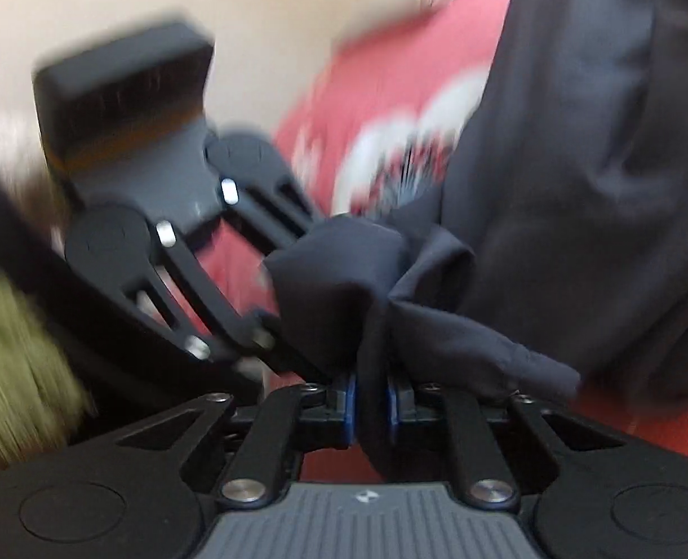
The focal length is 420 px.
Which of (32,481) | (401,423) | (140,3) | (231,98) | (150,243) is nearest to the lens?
(32,481)

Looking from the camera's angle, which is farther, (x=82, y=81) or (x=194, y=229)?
(x=194, y=229)

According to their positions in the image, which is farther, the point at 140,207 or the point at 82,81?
the point at 140,207

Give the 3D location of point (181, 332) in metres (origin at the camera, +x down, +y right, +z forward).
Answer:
(0.018, -0.057, 0.140)

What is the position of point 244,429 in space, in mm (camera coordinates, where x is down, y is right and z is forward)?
(32, -21, 84)

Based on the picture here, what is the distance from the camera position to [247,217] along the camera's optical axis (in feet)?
0.59

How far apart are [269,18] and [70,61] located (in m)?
1.31

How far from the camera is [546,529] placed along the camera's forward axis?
46 millimetres

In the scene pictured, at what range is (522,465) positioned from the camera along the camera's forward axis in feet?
0.23

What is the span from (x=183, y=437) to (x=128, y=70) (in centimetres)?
12.9

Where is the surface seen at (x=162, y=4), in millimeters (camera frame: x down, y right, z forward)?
(-809, -552, 970)

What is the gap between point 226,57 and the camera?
3.786ft

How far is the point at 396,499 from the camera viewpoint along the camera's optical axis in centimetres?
5.6

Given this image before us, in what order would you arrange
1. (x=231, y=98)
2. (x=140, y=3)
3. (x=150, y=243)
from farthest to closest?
(x=231, y=98) > (x=140, y=3) > (x=150, y=243)

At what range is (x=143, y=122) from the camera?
0.511ft

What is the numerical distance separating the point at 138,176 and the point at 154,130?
0.02 metres

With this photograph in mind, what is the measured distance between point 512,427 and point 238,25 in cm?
139.2

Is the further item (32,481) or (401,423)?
(401,423)

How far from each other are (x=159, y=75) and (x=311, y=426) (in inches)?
5.48

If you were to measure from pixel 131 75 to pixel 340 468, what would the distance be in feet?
0.78

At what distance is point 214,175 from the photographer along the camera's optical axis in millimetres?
179

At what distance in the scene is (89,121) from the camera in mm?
132

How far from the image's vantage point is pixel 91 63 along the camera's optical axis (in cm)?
11.9
